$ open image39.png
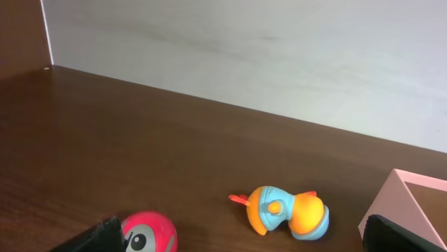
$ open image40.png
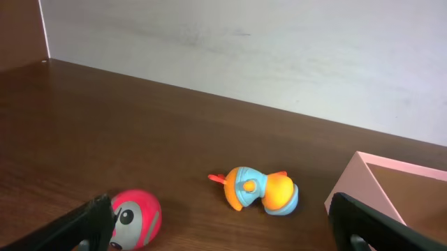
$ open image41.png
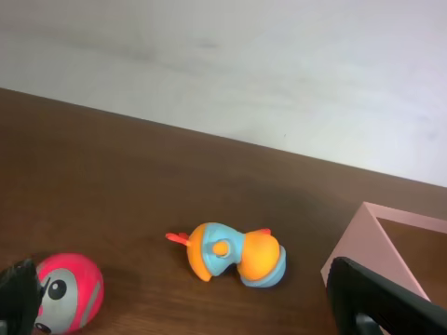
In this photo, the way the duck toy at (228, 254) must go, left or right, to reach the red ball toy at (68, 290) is left.
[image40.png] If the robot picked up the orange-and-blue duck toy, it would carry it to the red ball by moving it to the left in the frame.
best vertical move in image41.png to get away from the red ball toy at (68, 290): up
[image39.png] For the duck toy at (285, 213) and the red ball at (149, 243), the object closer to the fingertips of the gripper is the red ball.
